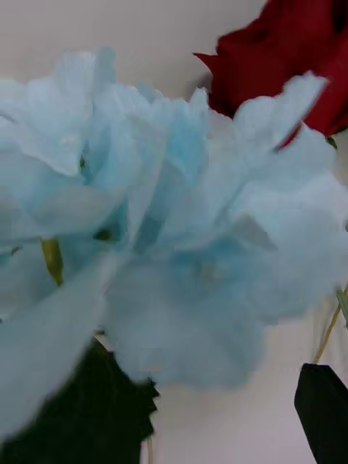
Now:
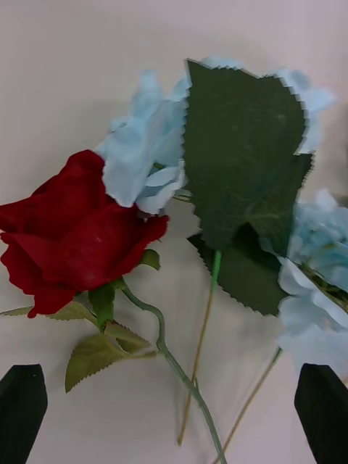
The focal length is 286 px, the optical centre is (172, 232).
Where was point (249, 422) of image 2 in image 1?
out of view
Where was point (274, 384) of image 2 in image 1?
out of view
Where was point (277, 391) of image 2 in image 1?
out of view
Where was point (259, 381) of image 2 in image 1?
out of view
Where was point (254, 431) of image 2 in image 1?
out of view
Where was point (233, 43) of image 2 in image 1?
out of view
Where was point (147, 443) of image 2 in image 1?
[284, 361]
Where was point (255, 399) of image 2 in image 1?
out of view
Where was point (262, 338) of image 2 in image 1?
out of view
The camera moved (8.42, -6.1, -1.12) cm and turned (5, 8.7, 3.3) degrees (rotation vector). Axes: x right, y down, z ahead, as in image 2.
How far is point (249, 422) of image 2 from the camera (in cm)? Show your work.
In image 1: out of view, so can't triangulate
Depth by eye ≈ 29.7 cm
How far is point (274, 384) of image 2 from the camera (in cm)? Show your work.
In image 1: out of view, so can't triangulate
Depth by eye ≈ 30.5 cm
